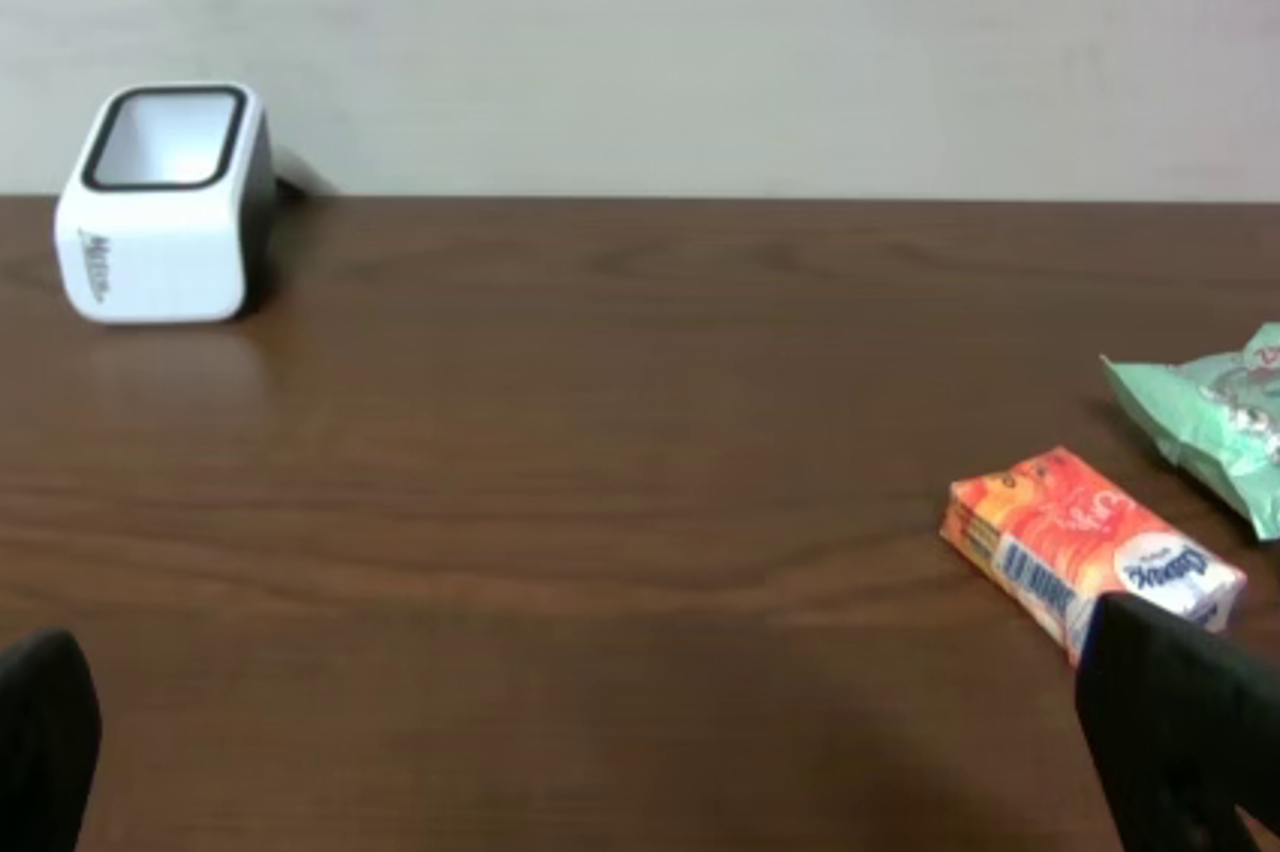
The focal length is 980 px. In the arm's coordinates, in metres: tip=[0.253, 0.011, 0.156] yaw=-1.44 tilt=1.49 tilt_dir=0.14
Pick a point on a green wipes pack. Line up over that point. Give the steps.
Green wipes pack: at (1266, 413)
Going straight down, the gripper lands: below the picture
Error right in the picture ≈ 0.254 m
Error up in the picture ≈ 0.235 m
Picture right, in the arm's axes = (cos(yaw), sin(yaw)) = (cos(-1.44), sin(-1.44)) = (0.130, -0.991)
Picture up, in the arm's axes = (-sin(yaw), cos(yaw)) = (0.991, 0.130)
Move = error right × picture right + error up × picture up = 0.254 × (0.130, -0.991) + 0.235 × (0.991, 0.130) = (0.266, -0.221) m
Goal = tip + move = (0.253, 0.011) + (0.266, -0.221) = (0.519, -0.210) m
Distance to move = √(0.266² + (-0.221)²) = 0.346 m
Lined up to begin with (within 0.02 m)? 0.346 ≥ 0.02, so no
